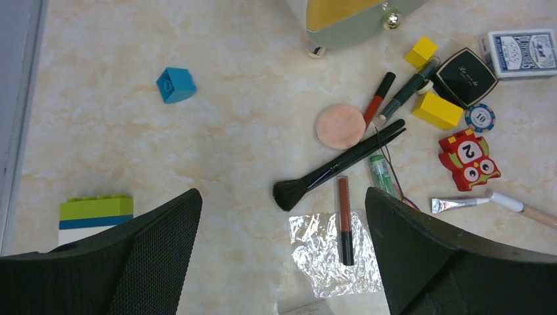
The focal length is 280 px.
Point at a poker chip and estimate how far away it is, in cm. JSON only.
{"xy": [480, 115], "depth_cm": 37.0}
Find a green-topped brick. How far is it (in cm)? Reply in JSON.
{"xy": [103, 206], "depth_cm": 30.3}
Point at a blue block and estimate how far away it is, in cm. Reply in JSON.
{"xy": [175, 82], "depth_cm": 33.1}
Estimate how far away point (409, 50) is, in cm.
38.4
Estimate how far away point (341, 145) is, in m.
0.341
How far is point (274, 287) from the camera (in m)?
0.327
